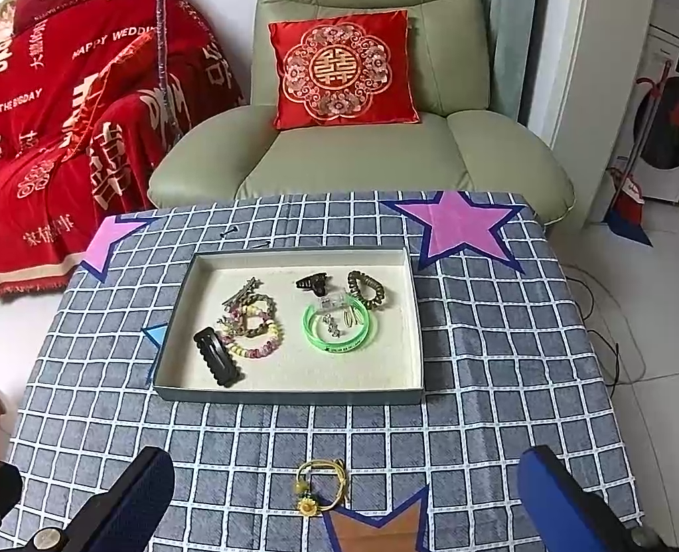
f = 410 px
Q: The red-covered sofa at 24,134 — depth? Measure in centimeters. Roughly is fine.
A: 133 centimeters
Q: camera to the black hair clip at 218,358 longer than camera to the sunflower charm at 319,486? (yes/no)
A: yes
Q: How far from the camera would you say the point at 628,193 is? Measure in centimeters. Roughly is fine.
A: 132 centimeters
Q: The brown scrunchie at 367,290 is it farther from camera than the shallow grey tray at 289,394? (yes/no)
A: yes
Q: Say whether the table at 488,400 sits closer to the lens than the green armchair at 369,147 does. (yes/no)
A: yes
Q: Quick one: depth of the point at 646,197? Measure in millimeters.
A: 1599 millimeters
